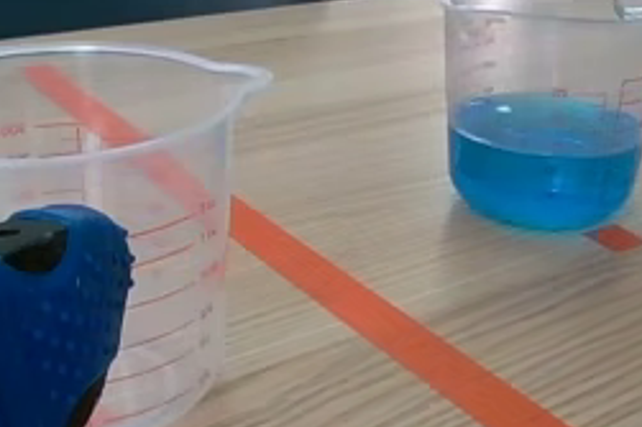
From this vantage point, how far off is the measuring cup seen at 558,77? 35.8 cm.
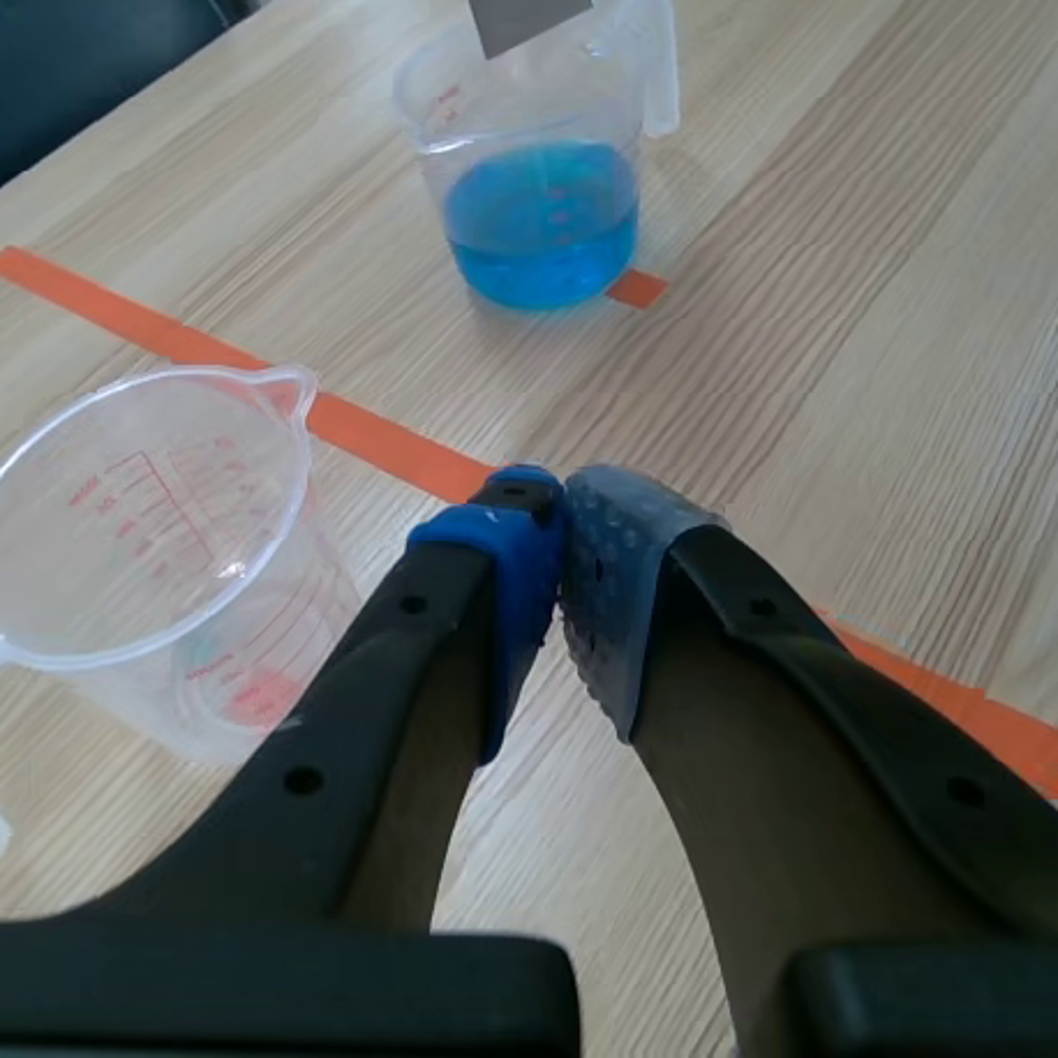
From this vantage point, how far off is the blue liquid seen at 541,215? 32.6 cm.
